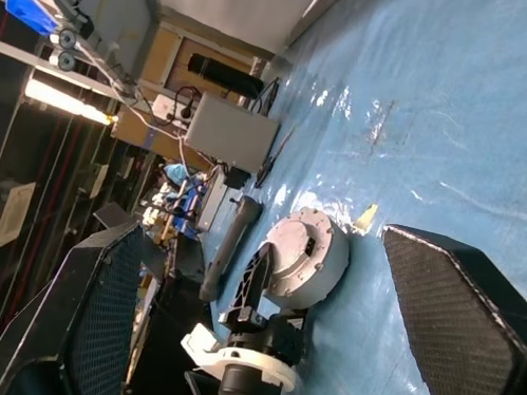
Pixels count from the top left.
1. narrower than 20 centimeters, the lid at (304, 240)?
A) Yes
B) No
A
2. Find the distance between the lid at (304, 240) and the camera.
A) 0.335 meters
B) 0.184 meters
A
